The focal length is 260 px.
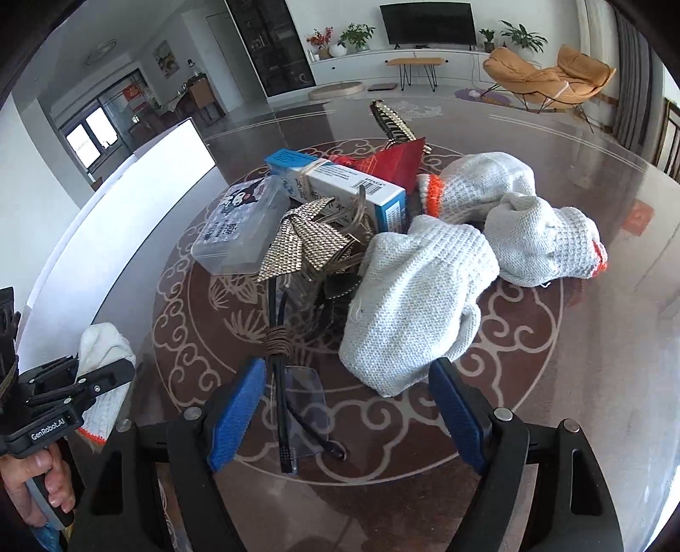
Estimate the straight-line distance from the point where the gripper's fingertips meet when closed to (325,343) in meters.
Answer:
0.037

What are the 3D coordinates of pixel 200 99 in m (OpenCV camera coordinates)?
(-2.334, -3.092, 2.914)

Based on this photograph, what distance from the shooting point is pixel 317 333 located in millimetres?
168

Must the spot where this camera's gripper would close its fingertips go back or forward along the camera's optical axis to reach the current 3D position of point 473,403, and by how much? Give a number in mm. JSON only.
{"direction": "back", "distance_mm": 52}

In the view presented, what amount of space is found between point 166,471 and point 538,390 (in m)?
0.261

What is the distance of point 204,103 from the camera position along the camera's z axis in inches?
118.31

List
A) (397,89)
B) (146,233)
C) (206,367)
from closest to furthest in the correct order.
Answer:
(206,367)
(146,233)
(397,89)

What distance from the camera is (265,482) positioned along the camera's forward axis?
12.2cm

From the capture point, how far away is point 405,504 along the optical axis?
0.101 meters

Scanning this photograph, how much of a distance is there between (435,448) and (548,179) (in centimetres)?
28.2

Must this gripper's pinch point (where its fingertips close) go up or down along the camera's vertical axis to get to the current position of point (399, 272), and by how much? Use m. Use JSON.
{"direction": "up", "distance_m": 0.044}

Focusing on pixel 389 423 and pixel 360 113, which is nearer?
pixel 389 423

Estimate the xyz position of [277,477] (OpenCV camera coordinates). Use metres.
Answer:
(-0.039, 0.111, 0.123)

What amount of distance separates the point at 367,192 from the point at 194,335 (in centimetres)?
17.4

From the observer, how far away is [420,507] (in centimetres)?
9.8

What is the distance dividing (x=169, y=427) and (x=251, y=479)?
0.319ft

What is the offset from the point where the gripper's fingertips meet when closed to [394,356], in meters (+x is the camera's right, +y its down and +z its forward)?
(0.021, -0.008, -0.018)

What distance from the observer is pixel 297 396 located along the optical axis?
0.483 ft

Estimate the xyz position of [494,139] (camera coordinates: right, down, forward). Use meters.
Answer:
(0.195, -0.197, 0.259)

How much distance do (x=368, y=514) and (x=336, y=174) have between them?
219 millimetres

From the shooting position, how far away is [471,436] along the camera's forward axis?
6.7 centimetres

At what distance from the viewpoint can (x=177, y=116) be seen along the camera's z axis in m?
2.966

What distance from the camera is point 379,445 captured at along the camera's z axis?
0.123 metres

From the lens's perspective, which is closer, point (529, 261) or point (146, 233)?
point (529, 261)

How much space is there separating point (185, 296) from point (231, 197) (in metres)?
0.103

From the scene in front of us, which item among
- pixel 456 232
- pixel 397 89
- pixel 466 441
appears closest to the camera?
pixel 466 441

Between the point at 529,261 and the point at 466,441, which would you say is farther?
the point at 529,261
